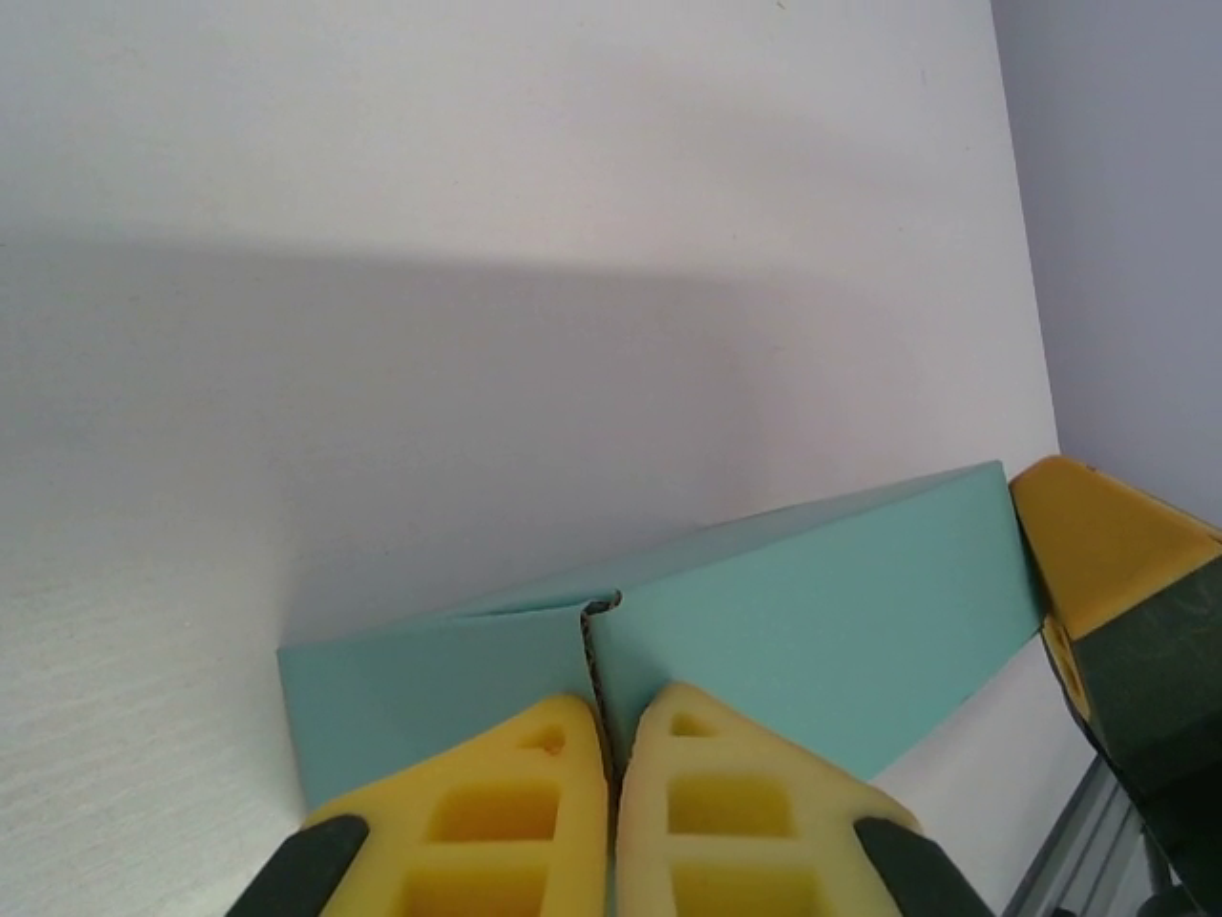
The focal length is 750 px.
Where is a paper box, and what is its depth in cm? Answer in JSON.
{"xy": [842, 619], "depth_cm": 12.3}
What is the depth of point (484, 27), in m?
0.208
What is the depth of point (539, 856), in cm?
5.9
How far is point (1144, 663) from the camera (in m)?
0.173
